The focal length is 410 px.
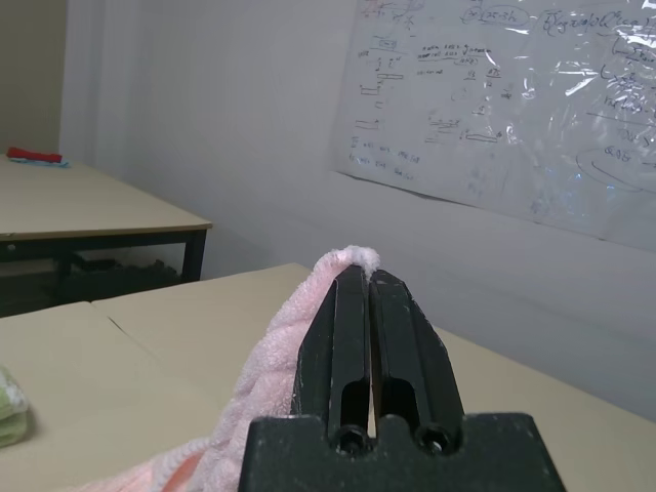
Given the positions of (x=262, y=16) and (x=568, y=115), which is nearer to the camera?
(x=568, y=115)

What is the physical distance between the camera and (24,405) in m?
0.435

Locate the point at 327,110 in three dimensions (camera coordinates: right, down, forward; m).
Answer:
(0.021, -0.523, 1.543)

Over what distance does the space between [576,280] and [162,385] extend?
110.6 centimetres

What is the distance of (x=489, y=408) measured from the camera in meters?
0.716

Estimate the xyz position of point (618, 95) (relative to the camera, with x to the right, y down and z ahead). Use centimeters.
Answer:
(76.4, -38.9, 102.8)

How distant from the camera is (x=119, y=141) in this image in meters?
2.401

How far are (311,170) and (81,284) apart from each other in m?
1.178

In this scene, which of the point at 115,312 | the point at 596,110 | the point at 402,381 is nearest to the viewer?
the point at 402,381

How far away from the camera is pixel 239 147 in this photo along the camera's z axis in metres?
1.842

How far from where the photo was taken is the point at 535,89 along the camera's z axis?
113.1 cm

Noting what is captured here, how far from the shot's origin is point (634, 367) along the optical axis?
1083mm

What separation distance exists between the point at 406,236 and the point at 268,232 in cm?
66.6

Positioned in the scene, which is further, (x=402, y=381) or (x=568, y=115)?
(x=568, y=115)

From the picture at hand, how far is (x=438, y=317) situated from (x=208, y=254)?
1.214 metres

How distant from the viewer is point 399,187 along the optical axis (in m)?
1.408

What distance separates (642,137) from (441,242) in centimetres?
59.4

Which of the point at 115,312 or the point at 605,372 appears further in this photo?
the point at 605,372

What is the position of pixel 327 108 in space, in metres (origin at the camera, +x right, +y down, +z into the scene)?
(0.021, -0.530, 1.542)

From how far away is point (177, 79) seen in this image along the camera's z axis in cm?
201.9

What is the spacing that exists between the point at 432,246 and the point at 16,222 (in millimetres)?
1220

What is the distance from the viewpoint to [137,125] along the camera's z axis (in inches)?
88.98

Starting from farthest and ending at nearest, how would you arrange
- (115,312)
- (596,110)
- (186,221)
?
(186,221), (596,110), (115,312)
